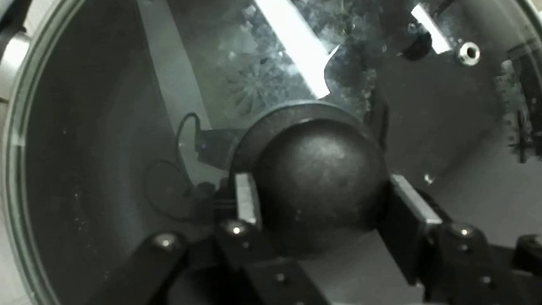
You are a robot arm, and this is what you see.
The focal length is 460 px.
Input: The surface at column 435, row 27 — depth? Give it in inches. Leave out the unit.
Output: 9.0
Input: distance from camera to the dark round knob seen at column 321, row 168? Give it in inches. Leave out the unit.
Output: 6.2
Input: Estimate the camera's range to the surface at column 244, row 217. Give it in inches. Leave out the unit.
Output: 5.3
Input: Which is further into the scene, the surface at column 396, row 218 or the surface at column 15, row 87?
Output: surface at column 15, row 87
